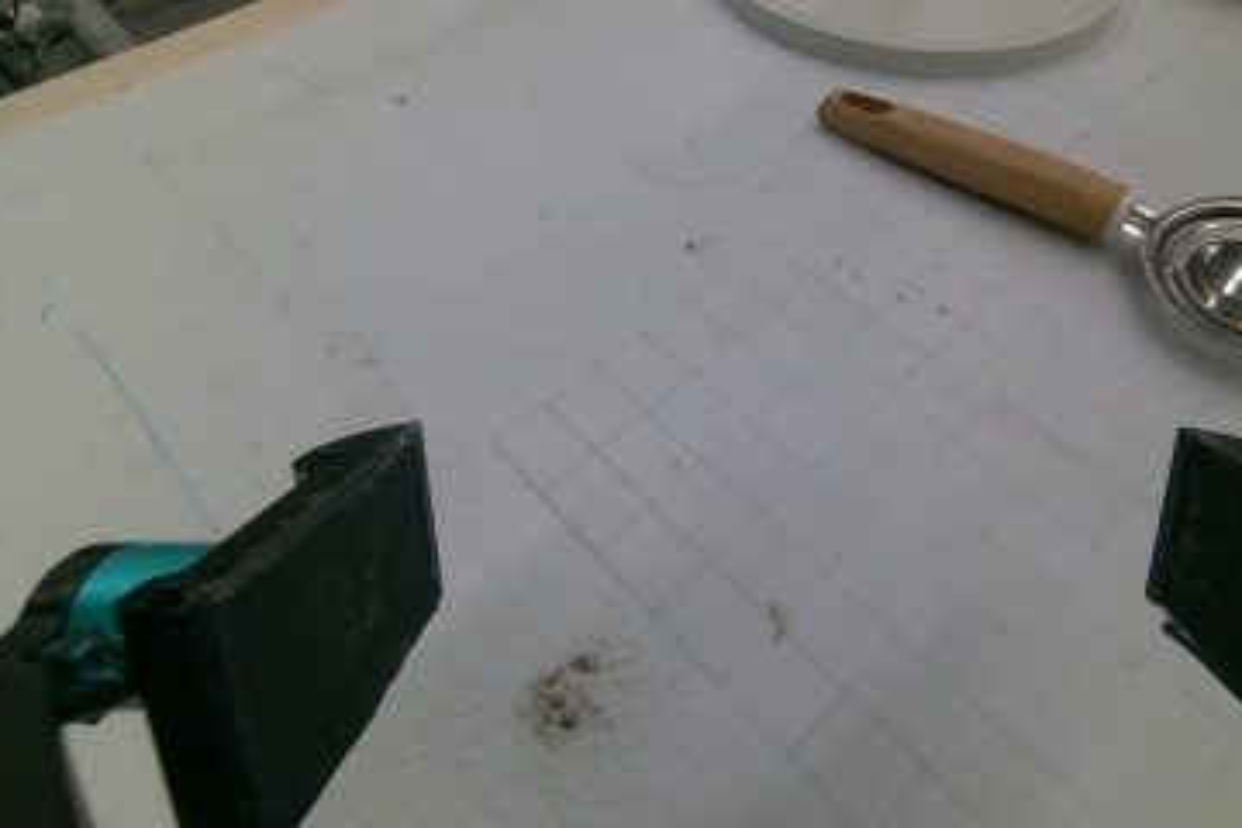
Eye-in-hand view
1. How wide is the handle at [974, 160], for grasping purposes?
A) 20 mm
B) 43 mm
A)
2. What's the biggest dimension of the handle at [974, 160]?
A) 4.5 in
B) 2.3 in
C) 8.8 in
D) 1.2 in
A)
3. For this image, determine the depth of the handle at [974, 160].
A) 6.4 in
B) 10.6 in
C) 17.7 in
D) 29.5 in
B)
